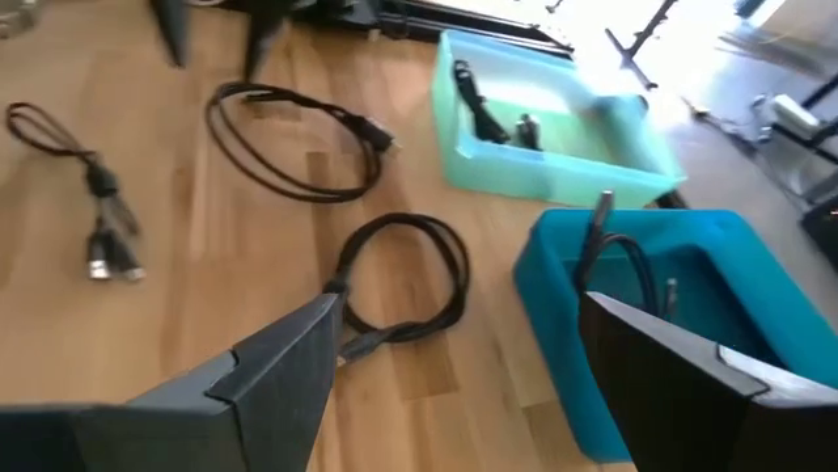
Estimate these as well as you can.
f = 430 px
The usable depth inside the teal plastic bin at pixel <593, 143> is 62 millimetres.
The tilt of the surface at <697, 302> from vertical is 88 deg.
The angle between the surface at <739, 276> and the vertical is 4 deg.
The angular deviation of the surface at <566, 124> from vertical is 88 deg.
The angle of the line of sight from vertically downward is 40 deg.
